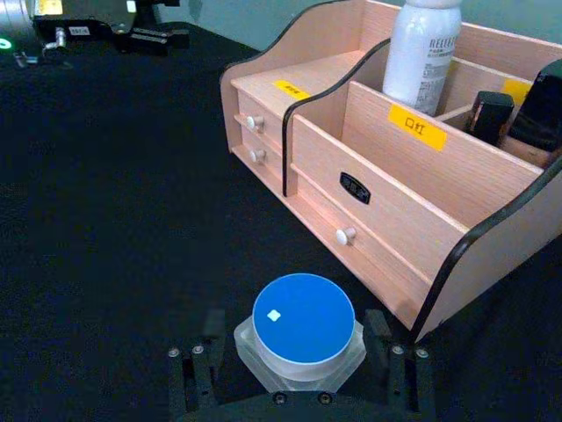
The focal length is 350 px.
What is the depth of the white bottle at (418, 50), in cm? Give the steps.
Real size ~ 4.4 cm
Edge pixels: (391, 43), (452, 59)
Size in the image = sqrt((452 - 391)**2 + (59 - 43)**2) = 63 px
Distance from the camera = focal length * real size / size in the image = 350 * 4.4 / 63 = 24.4 cm
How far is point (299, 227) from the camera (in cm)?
31.1
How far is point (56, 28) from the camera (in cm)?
34.9
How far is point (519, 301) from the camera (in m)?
0.24
